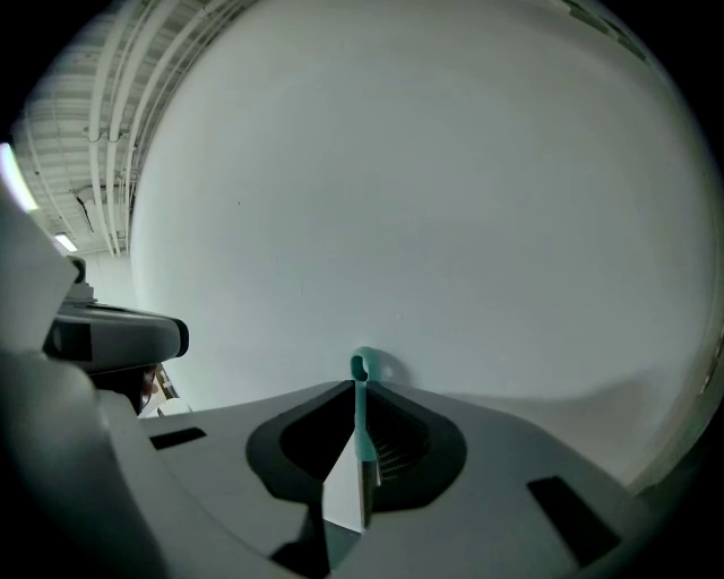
[INFO] camera-to-spot at pixel (493, 388) distance (m): 0.092
[INFO] depth at the spot at pixel (269, 174) (m): 0.124
[INFO] depth reading for the spot at pixel (328, 301) (m): 0.125
[INFO] direct distance the spot at pixel (493, 388)–the spot at pixel (328, 301) (m): 0.135
[INFO] distant one of the spot at pixel (377, 275), the spot at pixel (266, 380): spot at pixel (266, 380)
[INFO] measured depth of the spot at pixel (352, 223) (m): 0.107
[INFO] distance camera to the spot at pixel (509, 207) (m): 0.072
[INFO] line length the spot at pixel (509, 207) to the spot at pixel (266, 380) (m): 0.266
